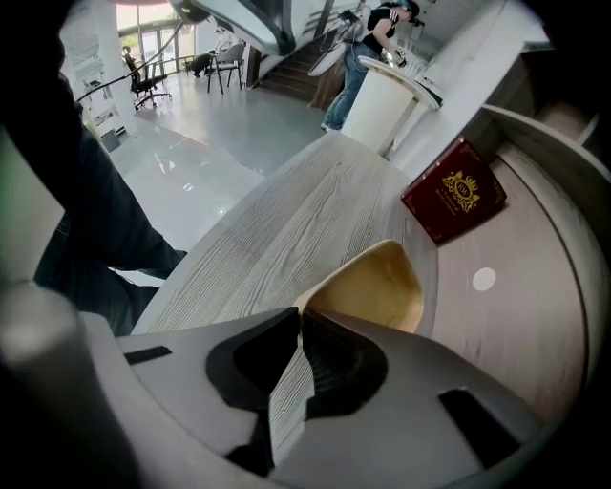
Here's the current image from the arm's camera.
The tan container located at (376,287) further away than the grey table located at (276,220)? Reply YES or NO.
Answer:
NO
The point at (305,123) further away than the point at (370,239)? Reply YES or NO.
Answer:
YES
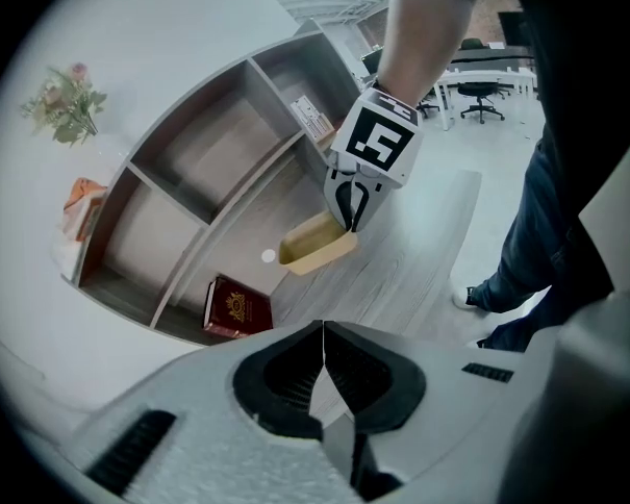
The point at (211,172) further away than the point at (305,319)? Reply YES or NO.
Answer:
NO
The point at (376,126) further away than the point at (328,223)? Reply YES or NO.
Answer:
NO
